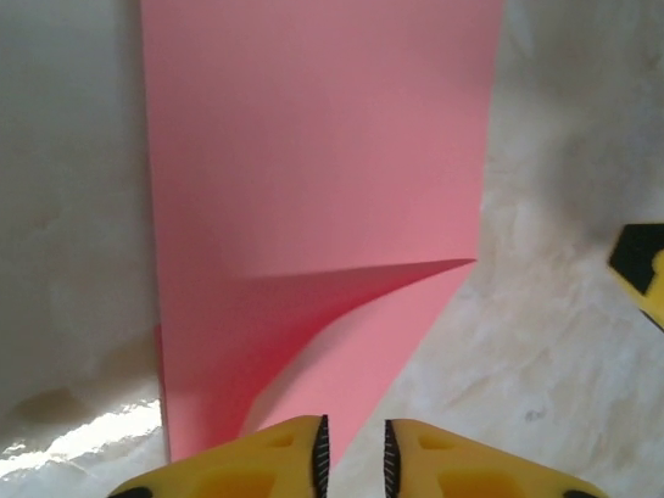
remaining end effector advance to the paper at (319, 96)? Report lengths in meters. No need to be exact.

0.05

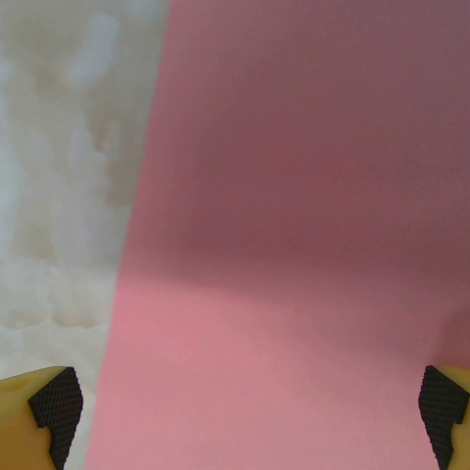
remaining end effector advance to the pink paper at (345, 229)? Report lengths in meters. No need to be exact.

0.03

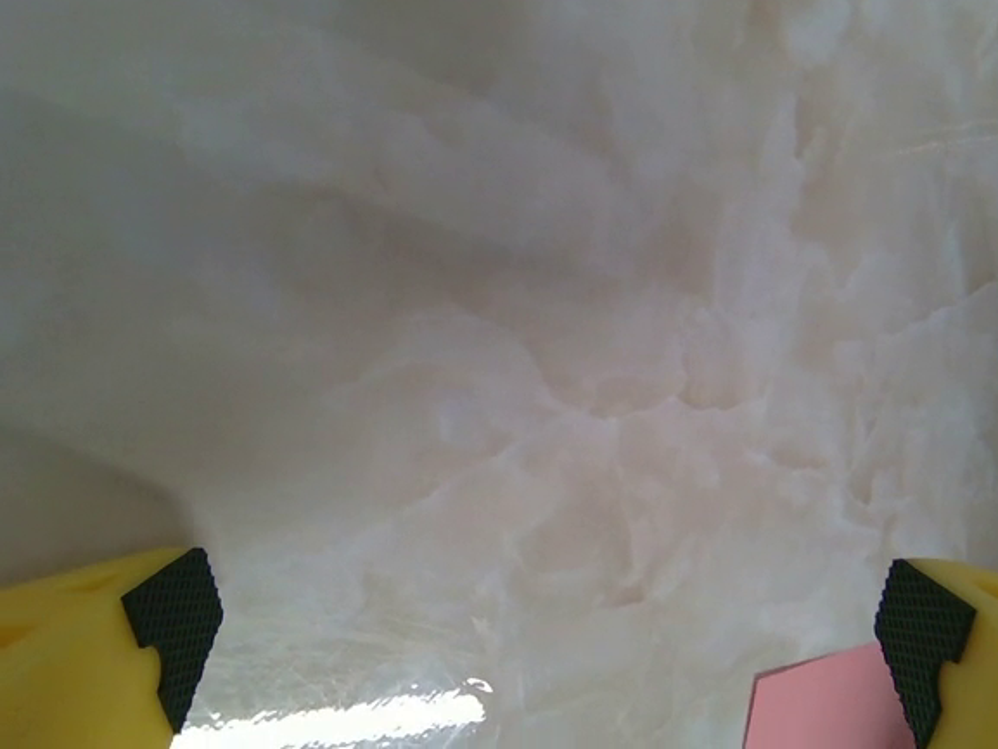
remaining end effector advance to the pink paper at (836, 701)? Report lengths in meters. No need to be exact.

0.06

